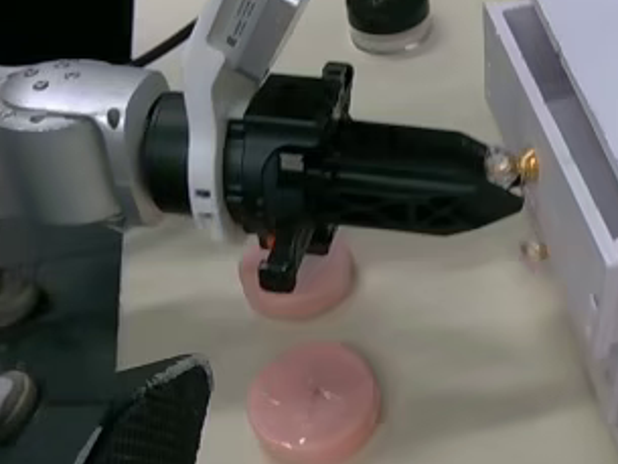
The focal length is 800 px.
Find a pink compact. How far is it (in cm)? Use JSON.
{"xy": [313, 402], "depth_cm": 32.6}
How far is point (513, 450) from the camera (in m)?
0.32
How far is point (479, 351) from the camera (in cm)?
34.6
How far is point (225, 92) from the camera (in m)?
0.26
